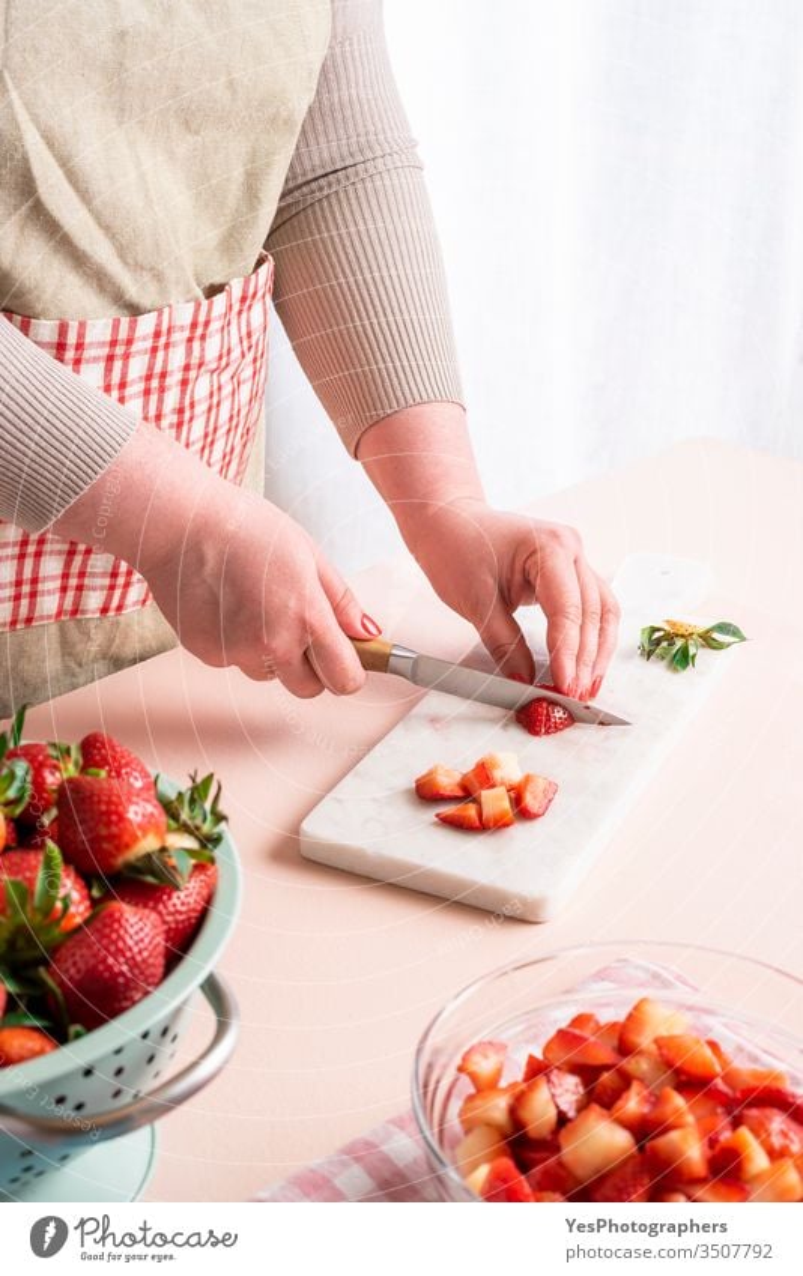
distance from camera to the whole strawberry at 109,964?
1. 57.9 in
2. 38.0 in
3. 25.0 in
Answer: 3
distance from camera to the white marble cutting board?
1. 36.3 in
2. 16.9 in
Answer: 1
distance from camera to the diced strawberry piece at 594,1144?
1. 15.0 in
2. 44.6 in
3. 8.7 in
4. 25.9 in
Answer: 4
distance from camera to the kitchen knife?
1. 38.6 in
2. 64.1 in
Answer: 1
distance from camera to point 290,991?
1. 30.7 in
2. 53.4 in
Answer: 1
